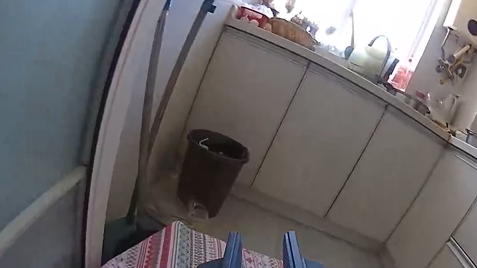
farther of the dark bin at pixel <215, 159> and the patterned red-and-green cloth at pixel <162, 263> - the dark bin
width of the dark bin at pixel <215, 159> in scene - 211 mm
